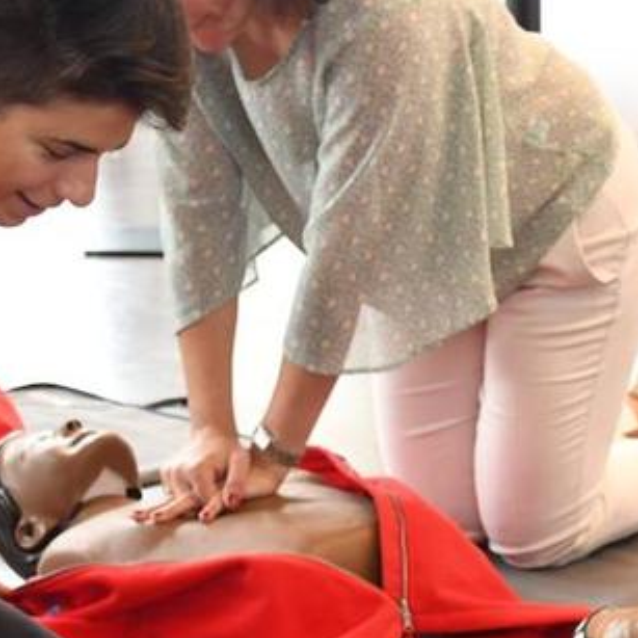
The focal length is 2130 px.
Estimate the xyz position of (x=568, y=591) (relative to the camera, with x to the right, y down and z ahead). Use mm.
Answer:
(343, 375, 2908)

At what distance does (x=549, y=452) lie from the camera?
9.70ft

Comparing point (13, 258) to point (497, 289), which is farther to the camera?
point (13, 258)

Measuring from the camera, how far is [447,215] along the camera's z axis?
2751mm

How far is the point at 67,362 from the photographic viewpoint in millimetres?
4233

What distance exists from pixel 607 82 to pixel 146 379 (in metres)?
3.57

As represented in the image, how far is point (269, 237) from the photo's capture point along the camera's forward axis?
9.80 ft

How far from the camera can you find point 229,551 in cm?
254

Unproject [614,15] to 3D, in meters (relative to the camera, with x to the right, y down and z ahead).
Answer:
(1.00, -1.03, 7.22)

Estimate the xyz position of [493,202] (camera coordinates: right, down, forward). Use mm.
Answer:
(229, -153, 2789)

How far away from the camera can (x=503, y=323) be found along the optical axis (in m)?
3.00

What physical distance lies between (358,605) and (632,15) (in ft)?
16.2

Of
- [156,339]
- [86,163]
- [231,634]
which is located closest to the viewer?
[86,163]

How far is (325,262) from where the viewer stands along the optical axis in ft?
8.67

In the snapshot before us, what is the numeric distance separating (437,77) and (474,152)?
0.41 ft

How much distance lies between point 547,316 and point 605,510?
304 mm

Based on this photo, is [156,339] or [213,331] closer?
[213,331]

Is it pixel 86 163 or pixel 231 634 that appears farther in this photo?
pixel 231 634

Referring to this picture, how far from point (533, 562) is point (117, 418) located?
0.99m

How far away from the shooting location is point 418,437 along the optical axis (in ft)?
10.2

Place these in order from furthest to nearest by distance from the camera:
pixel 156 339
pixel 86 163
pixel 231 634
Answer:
pixel 156 339 → pixel 231 634 → pixel 86 163

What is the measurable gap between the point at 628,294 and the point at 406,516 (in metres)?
0.58

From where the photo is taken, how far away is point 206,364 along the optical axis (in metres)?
2.83
